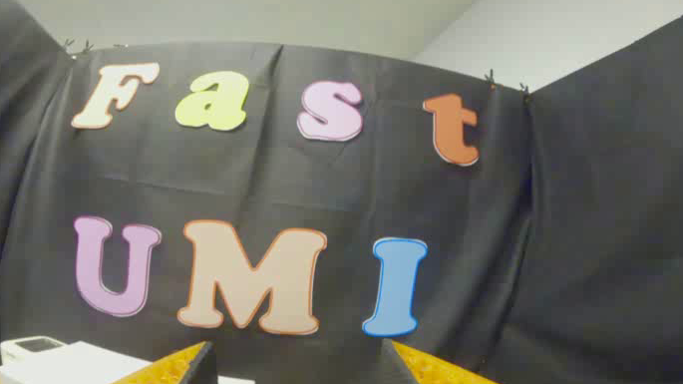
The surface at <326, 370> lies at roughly seven hundred fourteen millimetres from the camera.
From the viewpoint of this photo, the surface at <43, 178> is six hundred sixty-two millimetres away.
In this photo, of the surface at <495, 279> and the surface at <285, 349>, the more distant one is the surface at <495, 279>.
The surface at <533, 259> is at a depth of eight hundred forty-five millimetres.
